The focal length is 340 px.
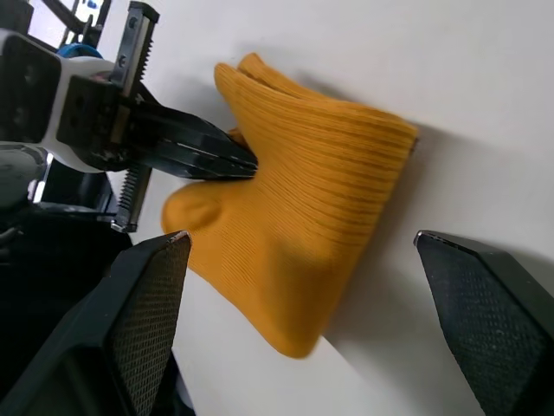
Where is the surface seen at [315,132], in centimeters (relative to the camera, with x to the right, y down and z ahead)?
(1.2, -2.3, 10.3)

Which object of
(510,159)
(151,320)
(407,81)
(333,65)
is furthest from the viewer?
(333,65)

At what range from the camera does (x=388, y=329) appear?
108 millimetres

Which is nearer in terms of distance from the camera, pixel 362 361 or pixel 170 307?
pixel 170 307

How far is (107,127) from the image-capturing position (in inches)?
6.75

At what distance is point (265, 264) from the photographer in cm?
12.5

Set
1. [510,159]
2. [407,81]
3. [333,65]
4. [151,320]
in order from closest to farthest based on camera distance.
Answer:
1. [151,320]
2. [510,159]
3. [407,81]
4. [333,65]

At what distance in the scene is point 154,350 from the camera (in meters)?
0.074

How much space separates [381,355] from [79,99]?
0.558 feet

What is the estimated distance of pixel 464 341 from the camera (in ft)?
0.256

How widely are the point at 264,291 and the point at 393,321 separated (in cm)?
4.4

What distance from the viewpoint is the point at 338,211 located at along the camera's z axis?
4.00 inches

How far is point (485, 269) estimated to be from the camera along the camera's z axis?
0.229 ft

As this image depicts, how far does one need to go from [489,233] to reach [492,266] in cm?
2.6

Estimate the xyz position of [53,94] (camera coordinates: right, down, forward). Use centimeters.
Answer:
(-10.1, -5.1, 15.0)

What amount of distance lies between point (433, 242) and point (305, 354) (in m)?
0.057

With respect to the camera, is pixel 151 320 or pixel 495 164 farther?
pixel 495 164

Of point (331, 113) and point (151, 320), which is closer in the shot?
point (151, 320)

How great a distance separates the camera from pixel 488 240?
0.300ft

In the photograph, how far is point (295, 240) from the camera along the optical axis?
0.369ft

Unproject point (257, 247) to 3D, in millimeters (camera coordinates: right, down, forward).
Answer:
(-8, 16, 131)

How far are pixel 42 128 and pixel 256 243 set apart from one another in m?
0.112
